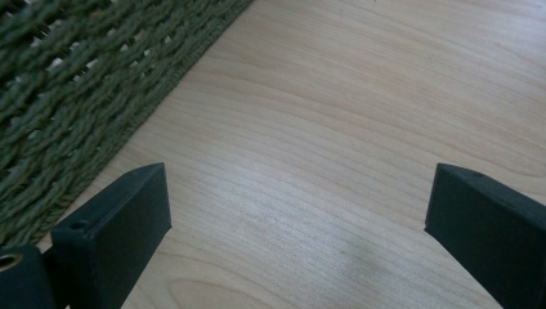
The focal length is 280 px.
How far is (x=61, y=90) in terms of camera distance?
0.108 meters

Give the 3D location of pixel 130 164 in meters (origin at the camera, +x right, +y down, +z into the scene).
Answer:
(-0.076, 0.005, 0.149)

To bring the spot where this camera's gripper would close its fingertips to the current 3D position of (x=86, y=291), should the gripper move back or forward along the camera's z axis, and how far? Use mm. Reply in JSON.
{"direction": "back", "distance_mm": 54}

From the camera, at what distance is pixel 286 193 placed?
0.463 feet

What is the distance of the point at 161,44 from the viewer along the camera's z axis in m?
0.147

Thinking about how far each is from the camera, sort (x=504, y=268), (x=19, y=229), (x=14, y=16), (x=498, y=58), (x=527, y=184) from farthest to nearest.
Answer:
1. (x=498, y=58)
2. (x=527, y=184)
3. (x=19, y=229)
4. (x=14, y=16)
5. (x=504, y=268)

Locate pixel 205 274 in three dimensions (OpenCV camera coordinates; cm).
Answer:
(-3.0, 5.4, 12.4)

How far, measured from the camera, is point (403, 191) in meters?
0.141

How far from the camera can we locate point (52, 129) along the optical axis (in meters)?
0.111

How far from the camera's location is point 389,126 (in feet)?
0.522

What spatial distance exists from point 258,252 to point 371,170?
0.071m

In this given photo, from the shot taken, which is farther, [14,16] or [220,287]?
[220,287]

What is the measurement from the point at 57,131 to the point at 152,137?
4.8 cm

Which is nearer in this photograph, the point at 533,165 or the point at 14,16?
the point at 14,16

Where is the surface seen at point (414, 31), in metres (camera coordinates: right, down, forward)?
(0.100, -0.087, 0.197)

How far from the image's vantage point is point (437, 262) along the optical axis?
4.93 inches

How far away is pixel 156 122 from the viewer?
6.35 inches

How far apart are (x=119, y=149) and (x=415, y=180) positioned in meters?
0.158

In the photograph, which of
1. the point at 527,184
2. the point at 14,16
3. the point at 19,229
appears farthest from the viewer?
the point at 527,184

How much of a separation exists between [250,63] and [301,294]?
0.452ft

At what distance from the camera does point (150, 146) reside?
0.507 feet

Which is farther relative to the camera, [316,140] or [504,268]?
[316,140]

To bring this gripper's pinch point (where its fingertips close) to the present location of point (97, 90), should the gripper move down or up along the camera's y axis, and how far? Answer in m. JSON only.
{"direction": "up", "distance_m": 0.034}

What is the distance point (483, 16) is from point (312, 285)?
0.227 m

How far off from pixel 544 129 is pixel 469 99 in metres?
0.041

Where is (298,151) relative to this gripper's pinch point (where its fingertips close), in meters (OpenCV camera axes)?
(0.005, -0.008, 0.040)

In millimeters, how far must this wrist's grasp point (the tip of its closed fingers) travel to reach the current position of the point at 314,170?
37
